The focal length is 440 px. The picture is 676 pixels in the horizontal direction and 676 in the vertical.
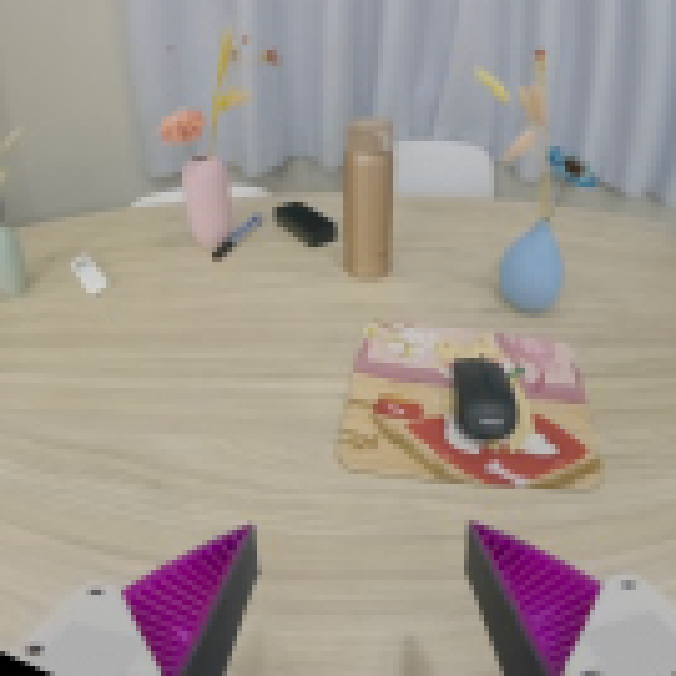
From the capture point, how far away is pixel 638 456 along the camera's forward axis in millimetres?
369

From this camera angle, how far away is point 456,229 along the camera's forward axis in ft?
2.378

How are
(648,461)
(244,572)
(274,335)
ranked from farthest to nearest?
(274,335) > (648,461) > (244,572)

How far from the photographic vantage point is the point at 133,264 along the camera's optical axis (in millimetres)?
660

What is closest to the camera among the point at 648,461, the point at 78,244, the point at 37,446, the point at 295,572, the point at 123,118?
the point at 295,572

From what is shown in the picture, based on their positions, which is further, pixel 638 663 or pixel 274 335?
pixel 274 335

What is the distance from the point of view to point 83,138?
1.106 meters

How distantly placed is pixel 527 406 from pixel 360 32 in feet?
3.251

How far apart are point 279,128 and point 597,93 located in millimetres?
883

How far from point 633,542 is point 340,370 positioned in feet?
1.136

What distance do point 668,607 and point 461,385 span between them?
34.8cm

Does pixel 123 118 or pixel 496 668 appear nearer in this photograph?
pixel 496 668

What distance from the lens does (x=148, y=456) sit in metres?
0.388

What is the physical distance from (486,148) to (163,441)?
3.735ft

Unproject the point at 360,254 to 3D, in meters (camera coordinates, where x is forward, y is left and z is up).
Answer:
(0.582, -0.029, 0.111)

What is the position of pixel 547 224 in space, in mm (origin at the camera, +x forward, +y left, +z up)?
(487, -254, 143)

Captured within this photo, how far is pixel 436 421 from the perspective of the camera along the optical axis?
1.355ft

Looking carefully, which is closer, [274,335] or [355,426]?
[355,426]

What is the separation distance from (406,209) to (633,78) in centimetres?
92.4

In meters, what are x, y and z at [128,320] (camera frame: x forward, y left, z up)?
(0.549, 0.282, 0.027)

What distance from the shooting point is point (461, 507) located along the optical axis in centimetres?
34.6

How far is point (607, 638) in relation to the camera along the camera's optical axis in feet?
0.214

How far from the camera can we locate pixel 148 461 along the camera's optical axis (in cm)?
38.2
